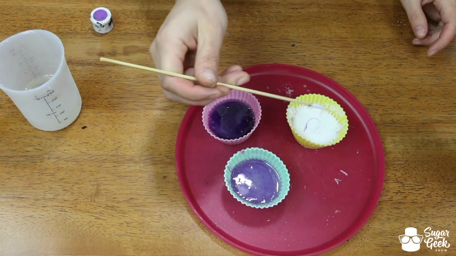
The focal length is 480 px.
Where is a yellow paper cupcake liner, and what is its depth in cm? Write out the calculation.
Location: (329, 108)
Endpoints: (286, 110), (348, 125)
Size in the image = sqrt((348 - 286)^2 + (125 - 110)^2) = 64 px
Actual size: about 6.9 cm
Distance from the camera = focal length * actual size / size in the image = 480 * 6.9 / 64 = 51.8 cm
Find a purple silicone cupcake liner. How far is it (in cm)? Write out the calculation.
Location: (237, 98)
Endpoints: (204, 128), (258, 101)
Size in the image = sqrt((258 - 204)^2 + (128 - 101)^2) = 60 px
Actual size: about 6.6 cm
Distance from the camera = focal length * actual size / size in the image = 480 * 6.6 / 60 = 52.8 cm
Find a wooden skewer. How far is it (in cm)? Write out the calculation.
Location: (194, 79)
Endpoints: (100, 58), (309, 104)
Size in the image = sqrt((309 - 100)^2 + (104 - 58)^2) = 214 px
Actual size: about 20.4 cm
Distance from the camera = focal length * actual size / size in the image = 480 * 20.4 / 214 = 45.8 cm
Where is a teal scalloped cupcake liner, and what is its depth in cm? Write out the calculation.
Location: (269, 161)
Endpoints: (229, 159), (289, 189)
Size in the image = sqrt((289 - 229)^2 + (189 - 159)^2) = 67 px
Actual size: about 7.0 cm
Distance from the camera = focal length * actual size / size in the image = 480 * 7.0 / 67 = 50.1 cm
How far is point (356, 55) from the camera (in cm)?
56.5
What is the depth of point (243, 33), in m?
0.571
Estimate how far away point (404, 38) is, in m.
0.576
